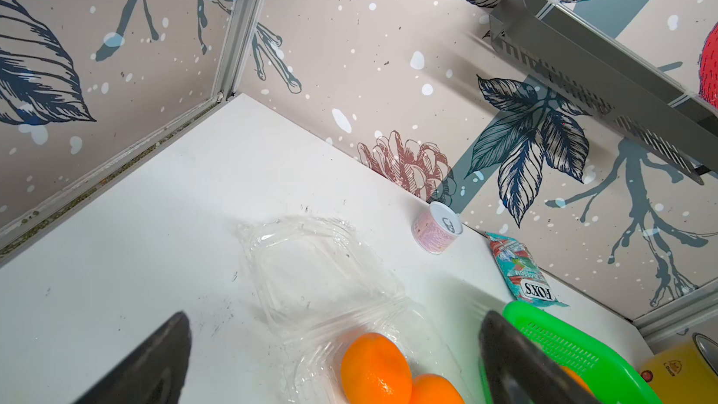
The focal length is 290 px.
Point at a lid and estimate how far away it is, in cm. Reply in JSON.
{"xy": [319, 274], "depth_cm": 41.7}
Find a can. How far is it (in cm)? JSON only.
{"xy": [438, 226], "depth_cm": 54.0}
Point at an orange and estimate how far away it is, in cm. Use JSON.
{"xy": [377, 382], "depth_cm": 28.8}
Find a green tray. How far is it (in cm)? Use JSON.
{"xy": [614, 382], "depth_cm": 43.5}
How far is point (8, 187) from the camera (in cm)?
31.1
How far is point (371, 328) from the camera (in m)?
0.393
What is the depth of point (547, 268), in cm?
76.5
